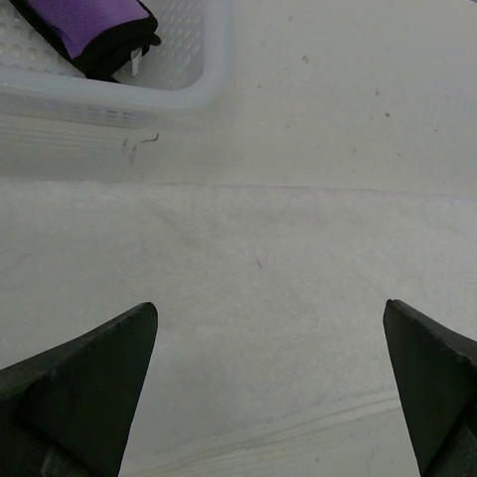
How far are the tips of the gripper jaws from the basket at pixel (18, 77)? Give it in cm. Roughly is fine. Format: JSON
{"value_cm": 16}

Depth of the white towel at pixel (269, 283) from the viewer? Give it in cm. Roughly is fine. Format: JSON
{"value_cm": 32}

fingertips to the purple cloth at pixel (78, 20), forward component along the approach axis only? Give it in cm. Roughly is fine. Format: JSON
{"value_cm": 20}

Sideways adjustment for the white towel at pixel (269, 283)? Give it in cm. Roughly is fine. Format: JSON Count left as positive.
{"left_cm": 1}

Left of the end effector or right of it, where's the purple cloth at pixel (78, 20)? Format: JSON
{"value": "left"}

